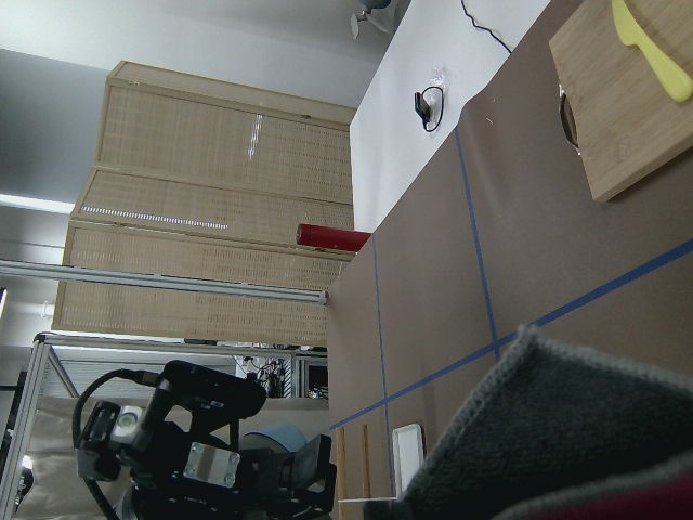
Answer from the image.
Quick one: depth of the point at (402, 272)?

~1040 millimeters.

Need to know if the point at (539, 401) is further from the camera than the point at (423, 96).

Nope.

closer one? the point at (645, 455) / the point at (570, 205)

The point at (645, 455).

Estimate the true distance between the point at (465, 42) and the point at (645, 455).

~1099 millimeters.

